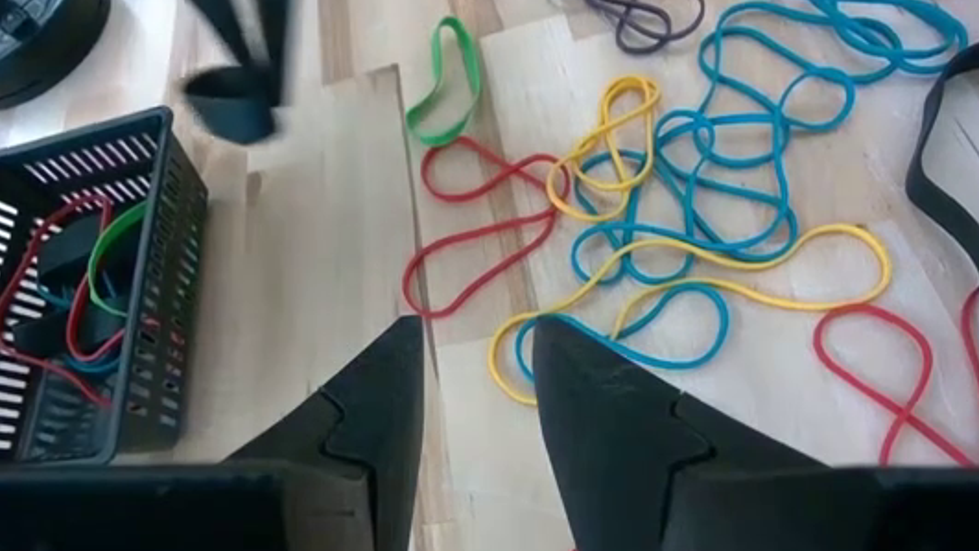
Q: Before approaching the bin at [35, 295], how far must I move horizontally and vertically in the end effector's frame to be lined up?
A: left 20.5 centimeters; down 7.2 centimeters
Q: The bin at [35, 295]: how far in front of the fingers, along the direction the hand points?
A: about 17.0 centimeters
